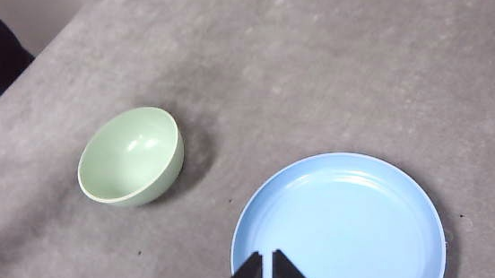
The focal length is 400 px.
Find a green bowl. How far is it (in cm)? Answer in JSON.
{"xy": [132, 156], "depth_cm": 55.9}
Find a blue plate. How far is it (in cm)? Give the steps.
Position in the image: (340, 246)
Edge pixels: (230, 255), (445, 247)
Apparent span = sqrt((445 - 230)^2 + (255 - 247)^2) = 215 px
True span ≈ 19.8 cm
Distance from the camera = focal length * true span / apparent span = 400 * 19.8 / 215 = 36.8 cm
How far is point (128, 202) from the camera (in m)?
0.46
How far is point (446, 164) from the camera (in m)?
0.41
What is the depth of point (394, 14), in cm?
54.0
